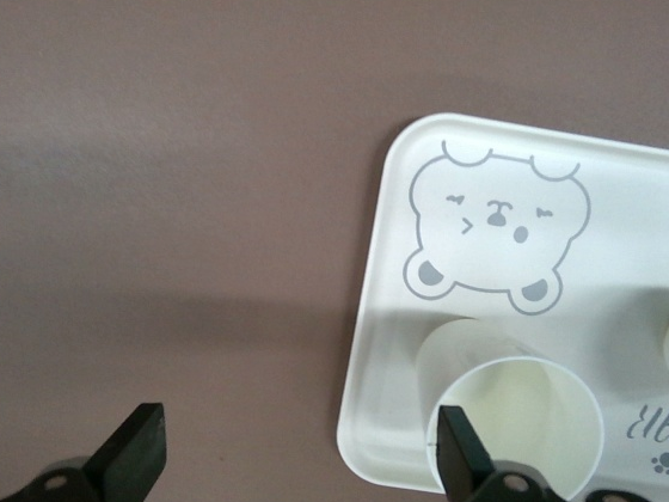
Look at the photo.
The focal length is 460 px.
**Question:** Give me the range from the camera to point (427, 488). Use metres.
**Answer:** 0.285

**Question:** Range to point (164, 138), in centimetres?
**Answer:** 26.0

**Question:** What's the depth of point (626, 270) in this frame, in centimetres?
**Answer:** 27.5

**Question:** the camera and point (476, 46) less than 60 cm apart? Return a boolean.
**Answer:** true

